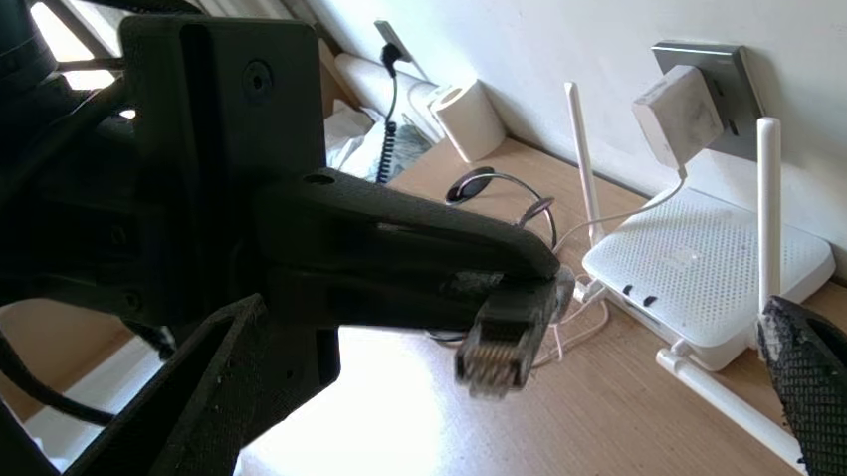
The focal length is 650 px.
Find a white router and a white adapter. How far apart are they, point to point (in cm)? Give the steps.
White router: pixel (707, 265), depth ≈ 49.0 cm
White adapter: pixel (679, 116), depth ≈ 45.0 cm
Offset in the image plane ≈ 10.6 cm
Depth offset = 49.0 - 45.0 = 4.0 cm
Straight-line distance = √(offset in the image plane² + depth offset²) = √(10.6² + 4.0²) = 11.3 cm
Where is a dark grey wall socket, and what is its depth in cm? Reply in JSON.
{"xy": [727, 76], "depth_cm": 42.4}
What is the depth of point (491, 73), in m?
0.929
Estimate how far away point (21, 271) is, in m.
0.172
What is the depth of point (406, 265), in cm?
14.9
